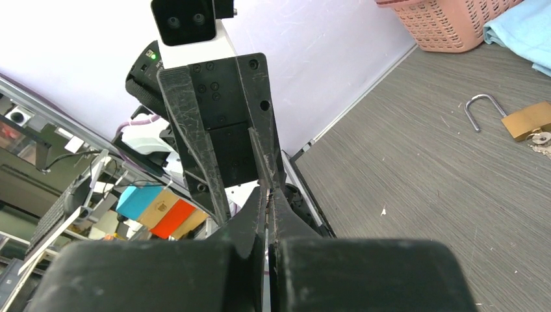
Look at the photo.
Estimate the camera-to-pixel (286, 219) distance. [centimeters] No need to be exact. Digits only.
10
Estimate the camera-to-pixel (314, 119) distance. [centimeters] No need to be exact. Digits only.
84
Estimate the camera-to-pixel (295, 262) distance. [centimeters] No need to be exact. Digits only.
3
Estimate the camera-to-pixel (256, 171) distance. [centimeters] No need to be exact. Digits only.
21
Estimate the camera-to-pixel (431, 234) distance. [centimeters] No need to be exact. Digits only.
42
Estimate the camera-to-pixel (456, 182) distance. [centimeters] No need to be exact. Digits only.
44
